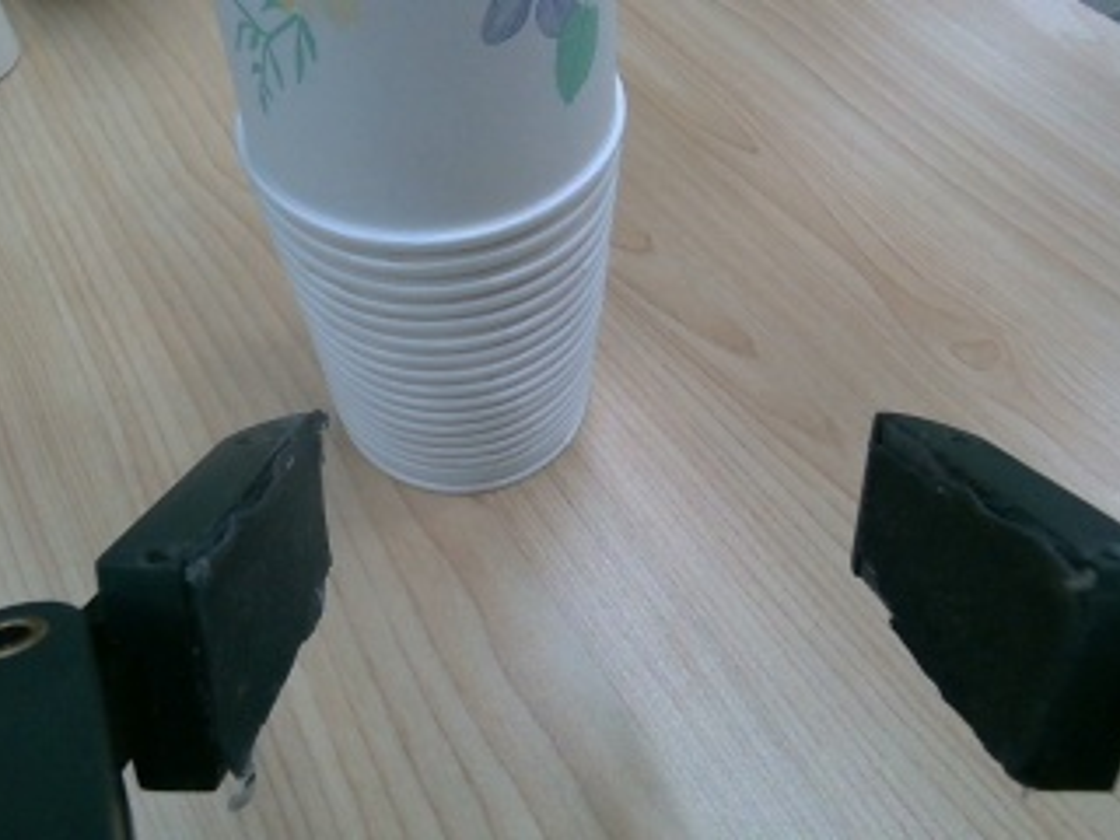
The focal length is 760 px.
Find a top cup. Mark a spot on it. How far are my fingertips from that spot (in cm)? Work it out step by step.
Where the fingertips would meet: at (590, 463), depth ≈ 11.2 cm
Top cup: at (425, 106), depth ≈ 10.8 cm
Forward = object depth - fingertip depth = 10.8 - 11.2 = -0.4 cm
Right of the fingertips ≈ -2.4 cm
Down from the fingertips ≈ -5.1 cm
Total distance = √(forward² + right² + down²) = √((-0.4)² + (-2.4)² + (-5.1)²) = 5.7 cm
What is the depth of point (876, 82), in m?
0.300
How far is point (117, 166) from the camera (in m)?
0.271
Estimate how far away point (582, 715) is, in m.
0.177
